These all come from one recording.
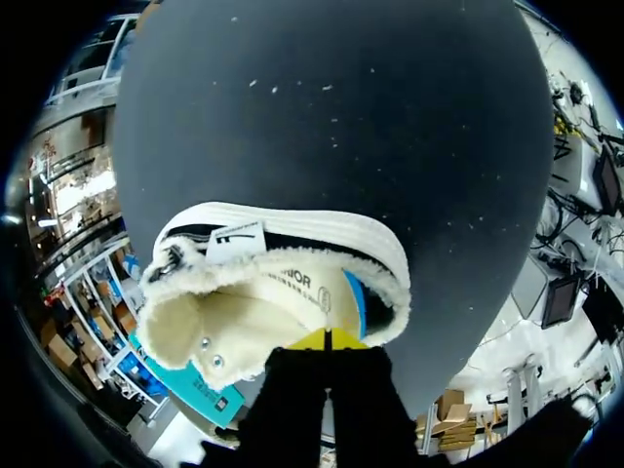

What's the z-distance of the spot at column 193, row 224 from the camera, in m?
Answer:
0.143 m.
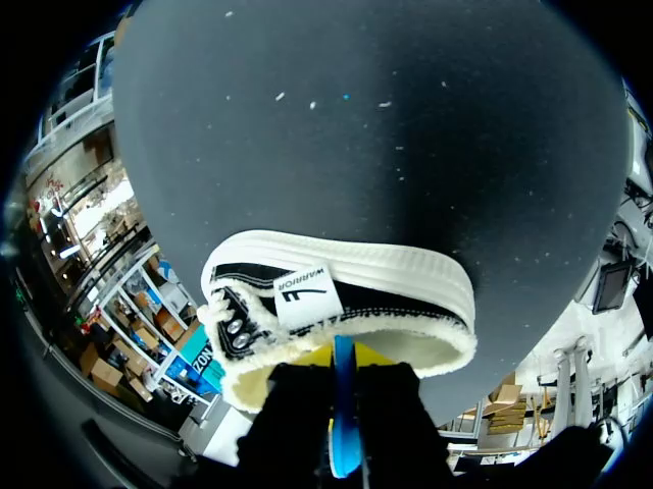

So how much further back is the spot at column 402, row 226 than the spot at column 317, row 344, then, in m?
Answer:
0.025 m.
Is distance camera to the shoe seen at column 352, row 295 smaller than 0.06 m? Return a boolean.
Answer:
False
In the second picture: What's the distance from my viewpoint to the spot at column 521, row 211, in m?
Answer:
0.081 m.
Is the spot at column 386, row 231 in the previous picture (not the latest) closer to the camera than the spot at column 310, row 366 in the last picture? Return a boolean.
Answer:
False
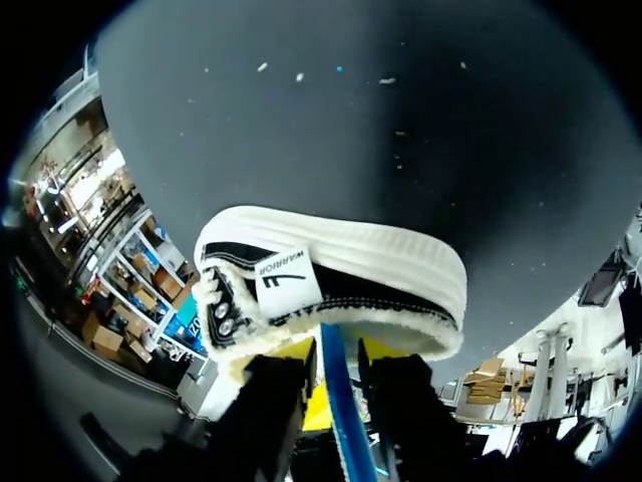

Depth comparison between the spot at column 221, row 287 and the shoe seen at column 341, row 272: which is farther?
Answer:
The spot at column 221, row 287.
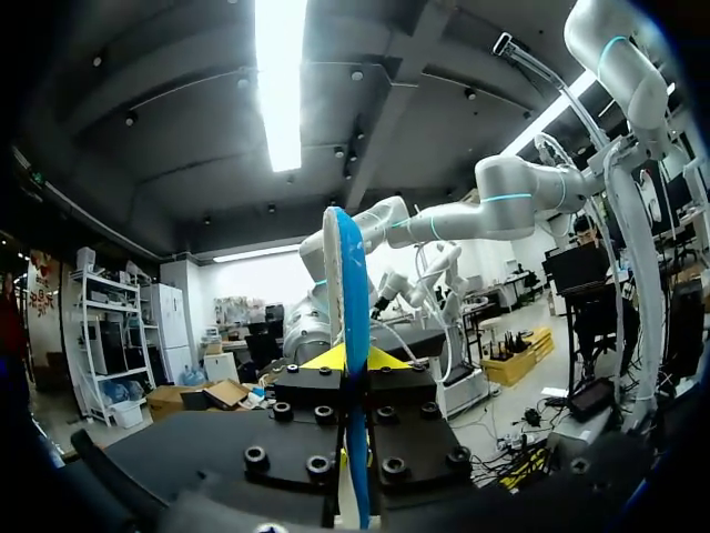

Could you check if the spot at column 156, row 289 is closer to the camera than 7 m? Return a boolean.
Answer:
True
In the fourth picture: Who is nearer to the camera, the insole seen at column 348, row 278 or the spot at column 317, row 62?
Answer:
The insole seen at column 348, row 278.
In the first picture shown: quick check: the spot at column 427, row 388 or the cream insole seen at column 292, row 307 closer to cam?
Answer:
The cream insole seen at column 292, row 307.
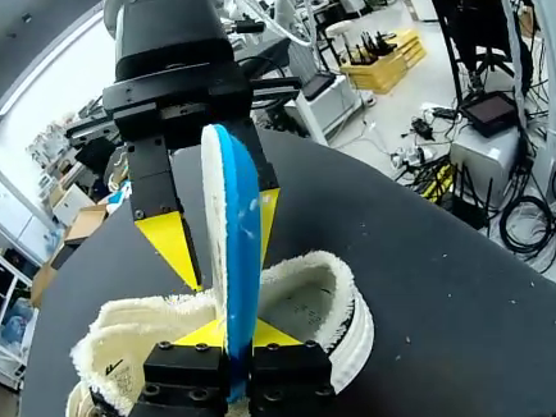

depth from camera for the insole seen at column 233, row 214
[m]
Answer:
0.069 m.
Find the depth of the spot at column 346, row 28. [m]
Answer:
2.535 m.
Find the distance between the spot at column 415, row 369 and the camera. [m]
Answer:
0.119 m.
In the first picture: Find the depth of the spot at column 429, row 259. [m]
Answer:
0.125 m.
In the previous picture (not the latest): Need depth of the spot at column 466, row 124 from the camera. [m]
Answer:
3.046 m.
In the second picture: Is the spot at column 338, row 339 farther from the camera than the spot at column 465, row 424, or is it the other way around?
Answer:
The spot at column 465, row 424.
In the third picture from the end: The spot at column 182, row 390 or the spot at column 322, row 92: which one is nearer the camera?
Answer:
The spot at column 322, row 92.
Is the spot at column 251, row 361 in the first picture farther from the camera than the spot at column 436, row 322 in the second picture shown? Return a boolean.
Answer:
True
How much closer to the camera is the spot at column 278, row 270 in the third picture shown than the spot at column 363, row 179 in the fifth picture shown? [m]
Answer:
0.131 m.
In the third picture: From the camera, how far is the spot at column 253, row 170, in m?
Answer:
0.126 m.
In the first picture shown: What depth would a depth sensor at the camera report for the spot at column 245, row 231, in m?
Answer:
0.113 m.
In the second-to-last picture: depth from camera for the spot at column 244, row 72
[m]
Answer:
1.629 m.
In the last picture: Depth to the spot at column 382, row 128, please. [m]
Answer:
1.583 m.
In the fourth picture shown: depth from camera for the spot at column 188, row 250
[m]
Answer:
4.143 m.
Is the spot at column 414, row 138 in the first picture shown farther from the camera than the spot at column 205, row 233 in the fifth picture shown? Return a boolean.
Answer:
False
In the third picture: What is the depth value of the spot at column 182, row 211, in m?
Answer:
0.243 m.
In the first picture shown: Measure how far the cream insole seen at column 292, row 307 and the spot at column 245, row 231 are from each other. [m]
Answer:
0.062 m.
